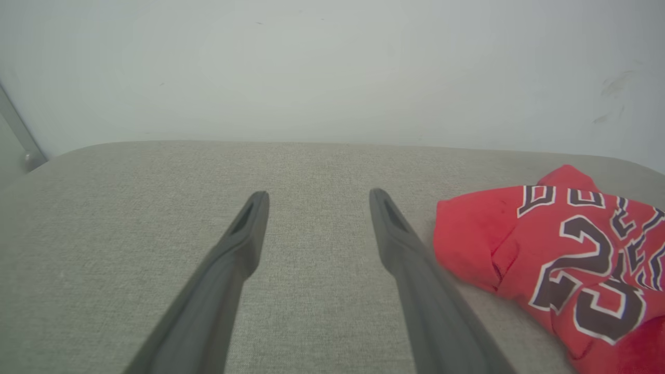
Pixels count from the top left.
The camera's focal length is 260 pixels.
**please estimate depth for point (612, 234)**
6.7 inches.

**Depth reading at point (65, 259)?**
8.2 inches.

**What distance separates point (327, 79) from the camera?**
20.7 inches.

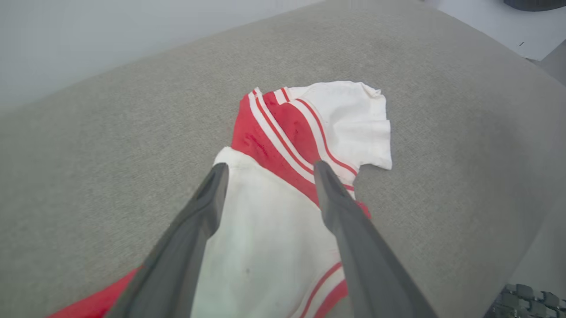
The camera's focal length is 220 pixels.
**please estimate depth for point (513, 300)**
6.8 inches.

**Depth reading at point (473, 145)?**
9.9 inches.

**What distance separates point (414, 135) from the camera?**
9.9 inches.

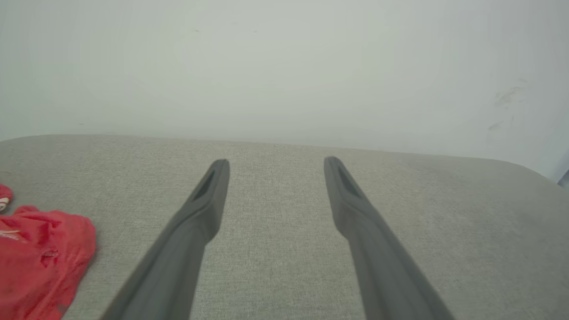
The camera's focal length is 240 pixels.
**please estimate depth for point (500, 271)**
10.1 inches.

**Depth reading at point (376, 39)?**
20.5 inches.

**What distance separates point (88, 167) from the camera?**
12.5 inches.

